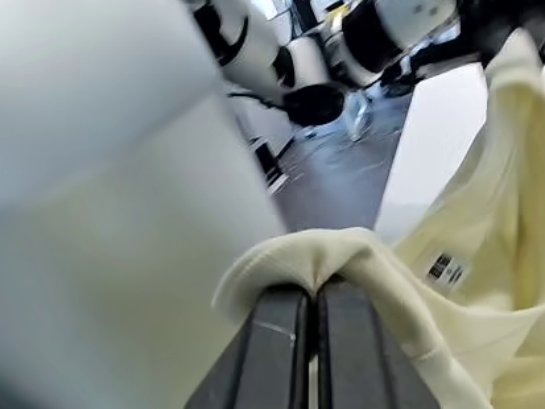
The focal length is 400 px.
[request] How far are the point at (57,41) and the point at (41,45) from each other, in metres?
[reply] About 0.007m.
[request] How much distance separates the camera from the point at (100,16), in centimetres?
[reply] About 19.6cm.
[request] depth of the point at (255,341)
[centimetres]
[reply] About 6.9cm.
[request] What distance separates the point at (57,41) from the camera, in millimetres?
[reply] About 178mm.
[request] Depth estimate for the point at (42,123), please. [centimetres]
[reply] About 16.6cm.
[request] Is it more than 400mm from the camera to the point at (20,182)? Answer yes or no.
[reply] No.
